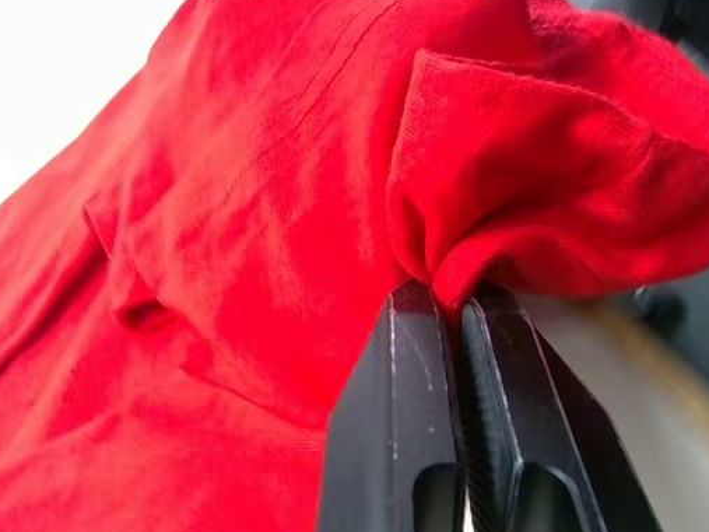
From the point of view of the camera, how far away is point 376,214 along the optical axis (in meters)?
0.097

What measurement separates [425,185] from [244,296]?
0.056 meters

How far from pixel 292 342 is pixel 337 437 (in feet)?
0.175

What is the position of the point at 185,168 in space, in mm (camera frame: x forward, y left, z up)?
(157, 48, 28)

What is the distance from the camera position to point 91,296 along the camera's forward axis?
202 mm

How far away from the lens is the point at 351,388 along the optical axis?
7.0 centimetres

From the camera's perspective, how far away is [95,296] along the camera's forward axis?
0.200 metres

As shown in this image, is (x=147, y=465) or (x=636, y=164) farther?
(x=147, y=465)

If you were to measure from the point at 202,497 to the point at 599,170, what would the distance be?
11.4 cm

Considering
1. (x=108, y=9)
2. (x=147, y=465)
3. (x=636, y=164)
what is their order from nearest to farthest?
(x=636, y=164), (x=147, y=465), (x=108, y=9)

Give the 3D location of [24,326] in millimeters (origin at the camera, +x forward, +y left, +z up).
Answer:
(207, 121, -22)

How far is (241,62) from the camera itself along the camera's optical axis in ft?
0.503

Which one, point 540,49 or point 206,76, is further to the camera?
point 206,76

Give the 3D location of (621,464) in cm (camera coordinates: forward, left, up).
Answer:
(5.8, -2.8, -2.1)

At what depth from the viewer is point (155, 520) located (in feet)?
0.449

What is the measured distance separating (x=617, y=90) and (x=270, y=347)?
84mm

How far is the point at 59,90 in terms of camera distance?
37.4 centimetres

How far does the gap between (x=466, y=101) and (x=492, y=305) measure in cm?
2.9

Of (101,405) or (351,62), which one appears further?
(101,405)

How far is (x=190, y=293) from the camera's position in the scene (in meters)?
0.135

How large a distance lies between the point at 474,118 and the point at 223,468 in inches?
4.01

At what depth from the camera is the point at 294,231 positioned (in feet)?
0.356

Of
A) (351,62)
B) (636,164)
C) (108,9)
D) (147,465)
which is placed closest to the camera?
(636,164)
